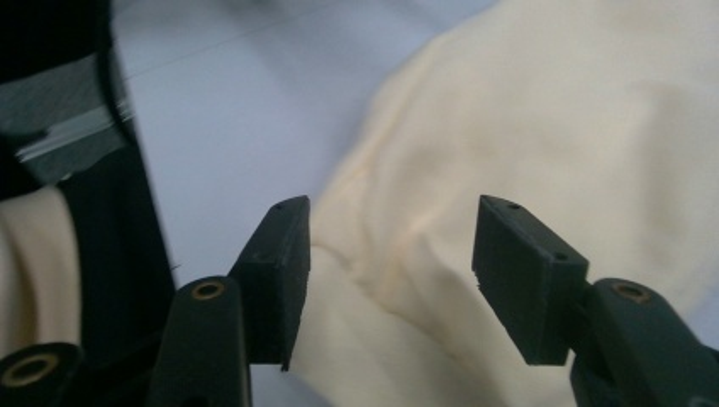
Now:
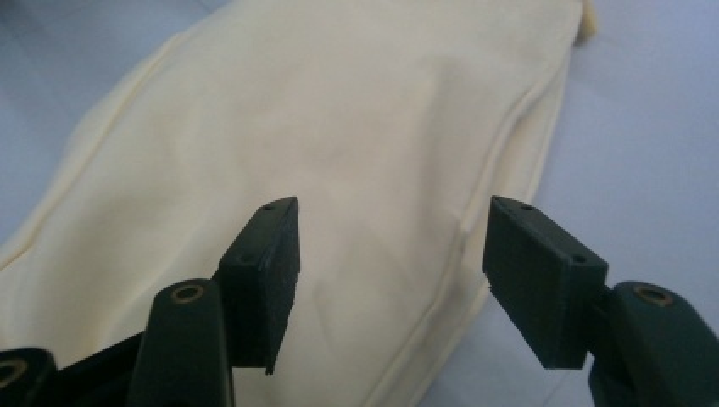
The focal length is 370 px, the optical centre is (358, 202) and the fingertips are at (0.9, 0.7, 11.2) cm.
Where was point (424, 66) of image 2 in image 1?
[642, 89]
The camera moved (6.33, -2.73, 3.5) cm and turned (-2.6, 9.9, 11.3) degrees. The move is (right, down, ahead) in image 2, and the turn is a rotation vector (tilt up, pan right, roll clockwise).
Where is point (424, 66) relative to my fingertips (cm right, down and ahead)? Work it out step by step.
Same point in image 1: (642, 89)
Lens distortion: small
Corrected for the turn = (642, 89) rotated by (2.6, -9.9, -11.3) degrees = (530, 40)
Parallax in x = 530 - 424 = 106 px
Pixels from centre = 530 - 358 = 172 px
Depth = (focal length * move right - pixels from centre * move ahead) / parallax = (370 * 6.33 - 172 * 3.5) / 106 = (2342.1 - 602) / 106 = 1740.1 / 106 = 16.4 cm
Right of the camera = (x - centre x) * depth / focal length = (424 - 358) * 16.4 / 370 = 2.9 cm
Down from the camera = (y - centre y) * depth / focal length = (66 - 202) * 16.4 / 370 = -6.0 cm
Offset = (right, down, depth) - fingertips = (2.9, -6.0, 16.4) - (0.9, 0.7, 11.2) = (2.0, -6.7, 5.2) cm
Between the fingers? no
